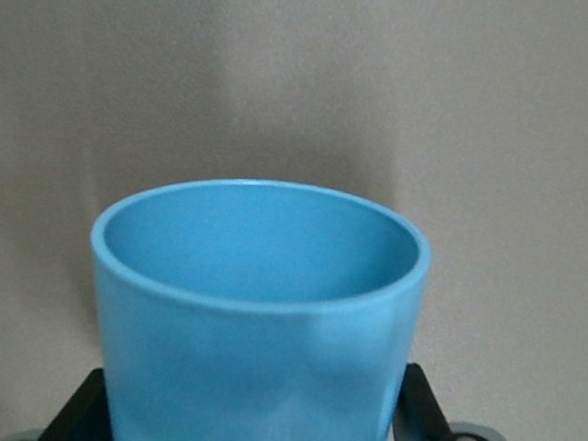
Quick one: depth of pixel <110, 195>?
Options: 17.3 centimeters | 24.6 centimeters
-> 17.3 centimeters
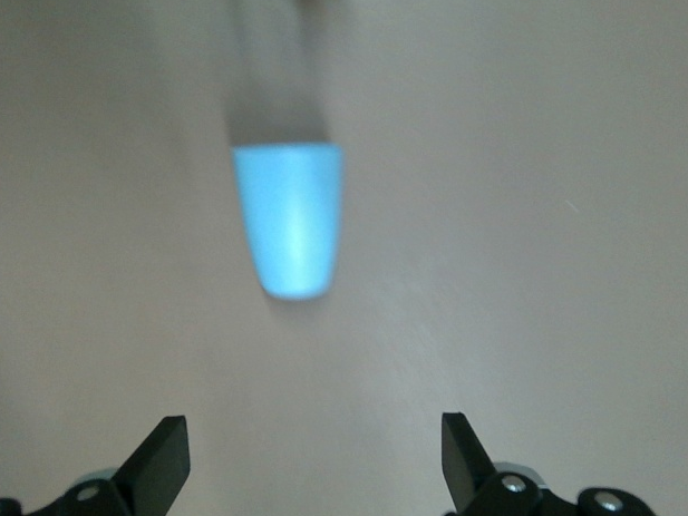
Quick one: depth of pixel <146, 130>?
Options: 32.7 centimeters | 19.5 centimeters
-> 32.7 centimeters
